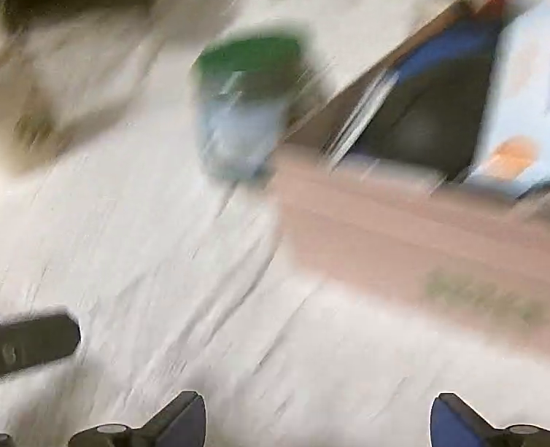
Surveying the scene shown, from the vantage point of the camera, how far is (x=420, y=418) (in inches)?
7.17

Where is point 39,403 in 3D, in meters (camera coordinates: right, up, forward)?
(-0.112, -0.082, 0.228)

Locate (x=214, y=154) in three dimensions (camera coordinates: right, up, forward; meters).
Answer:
(-0.035, 0.039, 0.305)

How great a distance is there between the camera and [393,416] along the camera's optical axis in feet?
0.61

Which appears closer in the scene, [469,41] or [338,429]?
[338,429]

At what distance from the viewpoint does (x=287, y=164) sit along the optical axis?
220 mm

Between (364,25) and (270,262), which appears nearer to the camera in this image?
(270,262)

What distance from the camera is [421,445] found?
0.17 metres

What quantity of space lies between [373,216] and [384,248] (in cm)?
1.5

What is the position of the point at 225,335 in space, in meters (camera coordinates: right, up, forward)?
(-0.022, -0.049, 0.237)

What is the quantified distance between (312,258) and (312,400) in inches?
2.66

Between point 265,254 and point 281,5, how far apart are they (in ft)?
0.81

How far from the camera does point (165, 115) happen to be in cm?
44.9

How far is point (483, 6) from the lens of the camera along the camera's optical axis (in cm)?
23.2

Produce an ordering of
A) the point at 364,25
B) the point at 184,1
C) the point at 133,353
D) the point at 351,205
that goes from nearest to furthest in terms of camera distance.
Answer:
the point at 351,205, the point at 133,353, the point at 364,25, the point at 184,1

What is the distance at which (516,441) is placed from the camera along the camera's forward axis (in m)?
0.09

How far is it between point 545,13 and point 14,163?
1.349 feet

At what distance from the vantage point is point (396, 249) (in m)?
0.20

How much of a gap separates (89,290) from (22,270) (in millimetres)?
68

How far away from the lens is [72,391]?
0.756 ft

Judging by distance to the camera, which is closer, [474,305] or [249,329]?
[474,305]

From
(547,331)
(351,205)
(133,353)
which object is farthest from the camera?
(133,353)

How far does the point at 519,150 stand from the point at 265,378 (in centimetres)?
13.4
